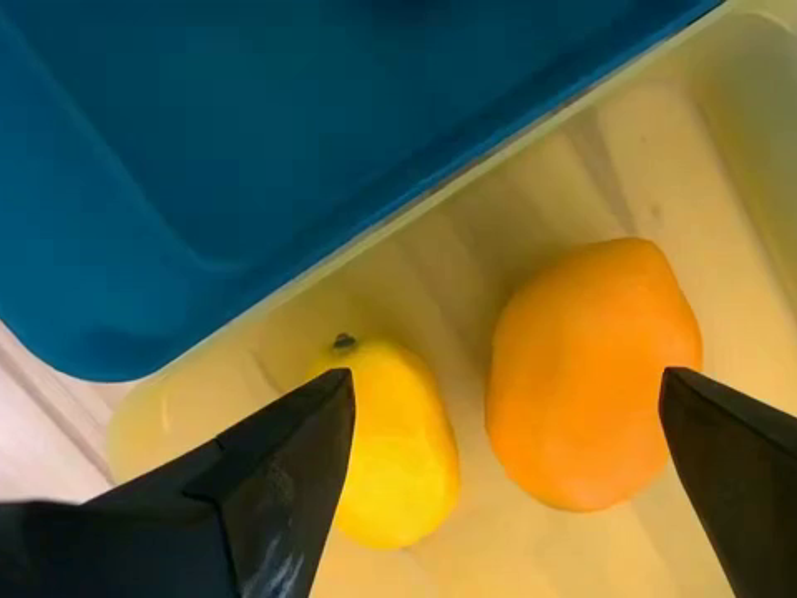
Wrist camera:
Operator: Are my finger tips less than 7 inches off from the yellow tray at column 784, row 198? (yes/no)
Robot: Yes.
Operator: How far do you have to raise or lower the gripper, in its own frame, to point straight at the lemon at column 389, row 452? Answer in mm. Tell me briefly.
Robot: It's 33 millimetres down in the gripper's frame.
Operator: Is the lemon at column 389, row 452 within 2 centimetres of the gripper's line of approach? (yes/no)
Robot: No.
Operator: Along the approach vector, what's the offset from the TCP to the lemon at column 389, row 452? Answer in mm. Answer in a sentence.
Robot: Counting only the direction the gripper points, the lemon at column 389, row 452 is ahead of the jaw tips by 26 millimetres.
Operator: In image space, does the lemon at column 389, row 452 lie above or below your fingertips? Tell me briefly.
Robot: The lemon at column 389, row 452 appears below the fingertips in the photo.
